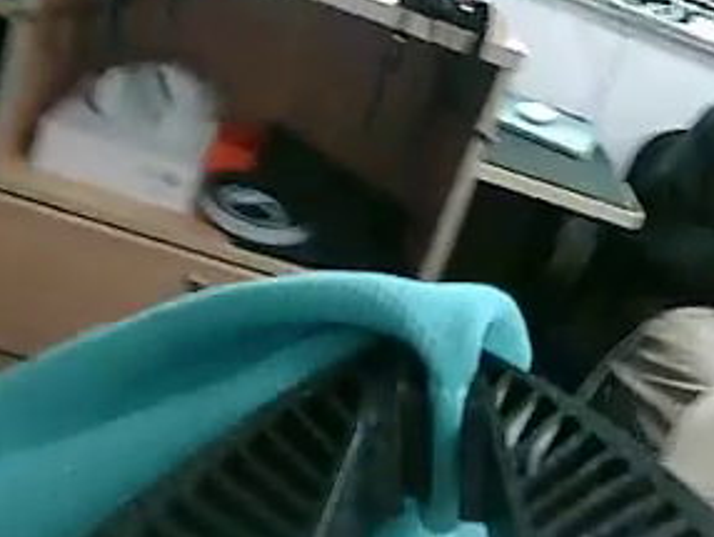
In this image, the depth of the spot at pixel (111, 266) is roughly 5.6 feet.
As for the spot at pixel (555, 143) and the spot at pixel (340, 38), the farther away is the spot at pixel (555, 143).
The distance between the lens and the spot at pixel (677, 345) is 6.0 feet.
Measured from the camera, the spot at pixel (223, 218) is 5.7 feet away.
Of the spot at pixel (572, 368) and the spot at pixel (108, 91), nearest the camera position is the spot at pixel (108, 91).
